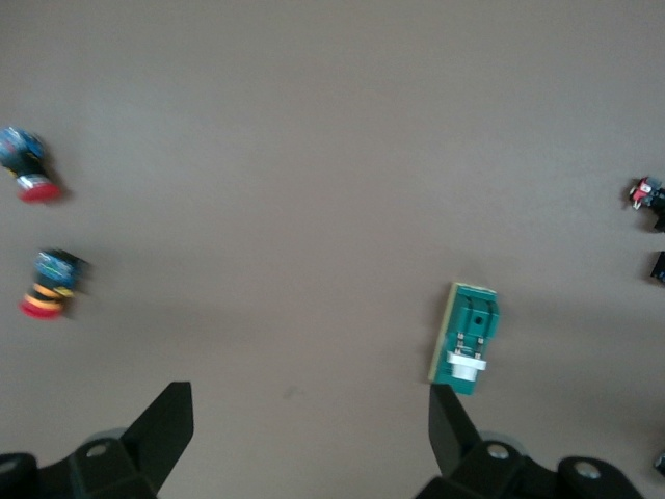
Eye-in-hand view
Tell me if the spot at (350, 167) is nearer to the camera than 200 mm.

No.

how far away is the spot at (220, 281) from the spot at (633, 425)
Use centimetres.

52.3

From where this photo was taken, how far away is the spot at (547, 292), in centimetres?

46.7

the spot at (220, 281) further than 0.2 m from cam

Yes.

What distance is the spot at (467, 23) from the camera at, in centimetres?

43.7

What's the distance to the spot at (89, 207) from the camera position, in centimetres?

46.6

